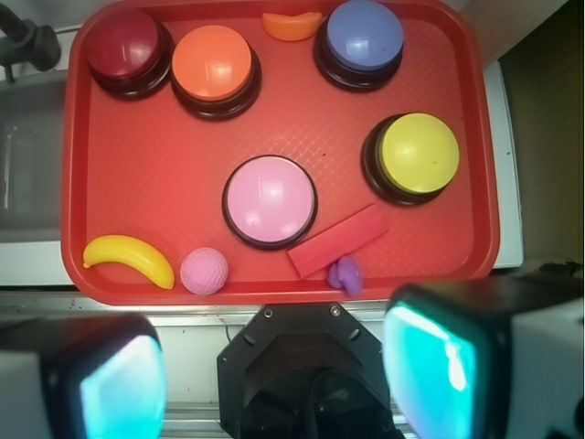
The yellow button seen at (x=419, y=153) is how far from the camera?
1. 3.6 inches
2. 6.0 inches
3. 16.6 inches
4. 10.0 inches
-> 4
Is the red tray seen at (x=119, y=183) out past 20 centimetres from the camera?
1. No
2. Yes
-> 2
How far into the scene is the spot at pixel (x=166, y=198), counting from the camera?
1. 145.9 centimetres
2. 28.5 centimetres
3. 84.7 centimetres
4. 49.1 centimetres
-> 2
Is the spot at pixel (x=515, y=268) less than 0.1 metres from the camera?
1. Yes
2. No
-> 2
